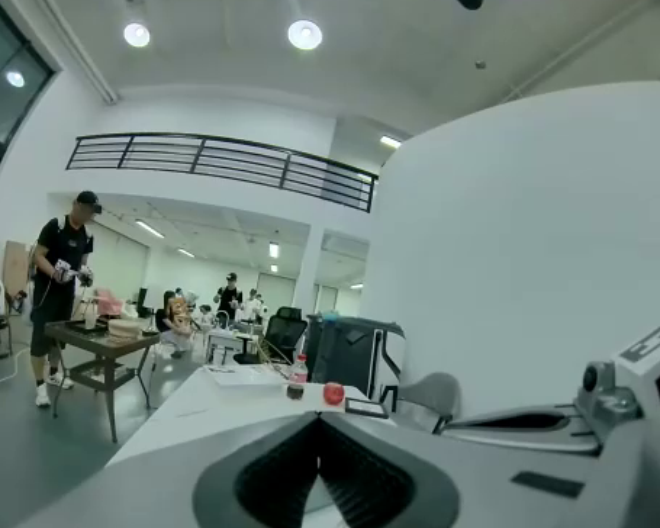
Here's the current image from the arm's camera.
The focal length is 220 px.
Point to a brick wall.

brick wall not found

please estimate depth for the bottle located at <298, 379>

2.2 ft

depth of point <179, 164>

10.5 ft

Point <308, 147> to point <357, 147>, how far?

4.7 ft

